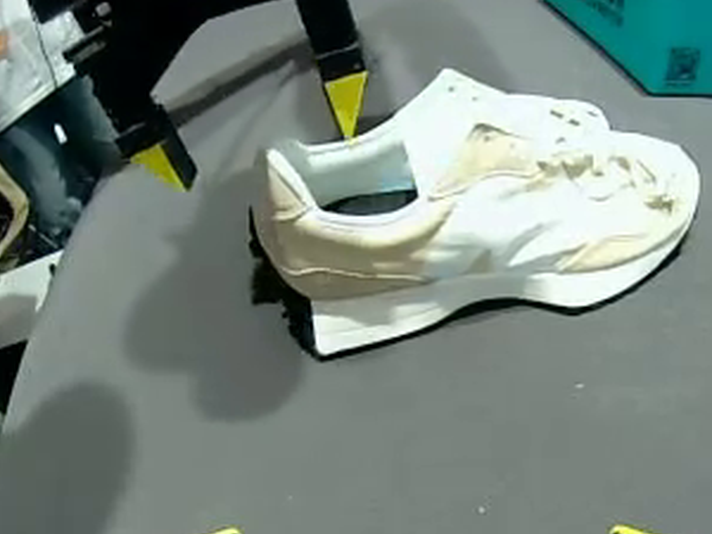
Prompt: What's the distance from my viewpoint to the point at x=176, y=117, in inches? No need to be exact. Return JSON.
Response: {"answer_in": 24}

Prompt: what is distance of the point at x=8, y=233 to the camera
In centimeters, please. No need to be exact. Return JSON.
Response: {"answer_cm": 151}

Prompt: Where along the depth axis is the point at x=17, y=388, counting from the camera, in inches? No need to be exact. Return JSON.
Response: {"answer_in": 14}

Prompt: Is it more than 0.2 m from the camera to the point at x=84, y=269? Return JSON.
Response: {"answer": true}

